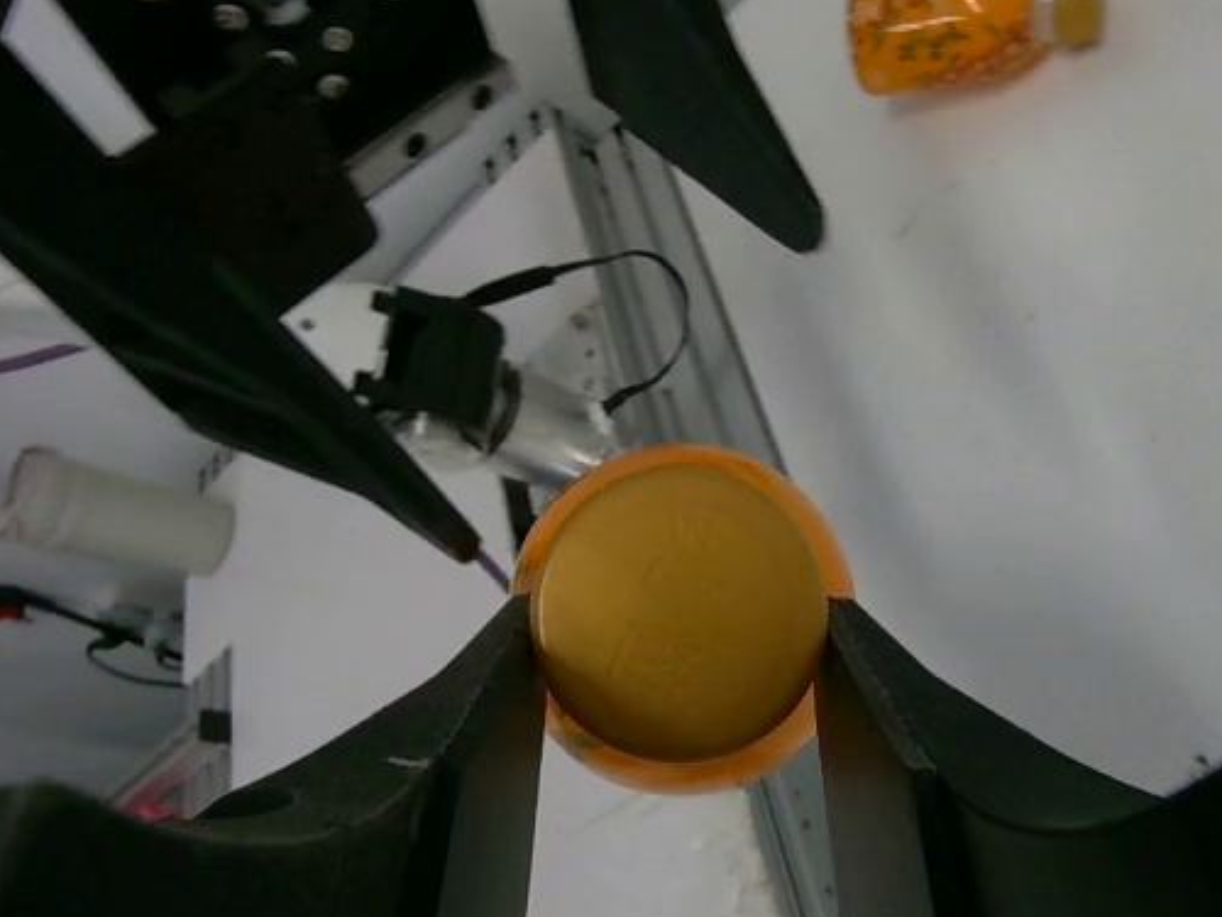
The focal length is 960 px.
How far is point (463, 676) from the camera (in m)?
0.109
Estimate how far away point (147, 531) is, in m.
0.878
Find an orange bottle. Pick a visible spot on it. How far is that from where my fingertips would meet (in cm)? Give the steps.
Where the fingertips would meet: pixel (681, 620), depth ≈ 14.9 cm
Orange bottle: pixel (971, 15), depth ≈ 45.7 cm
Forward = object depth − fingertip depth = 45.7 − 14.9 = 30.8 cm
Right of the fingertips ≈ 13.5 cm
Down from the fingertips ≈ -24.0 cm
Total distance = √(forward² + right² + down²) = √(30.8² + 13.5² + (-24.0)²) = 41.3 cm
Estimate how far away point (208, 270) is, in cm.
15.3
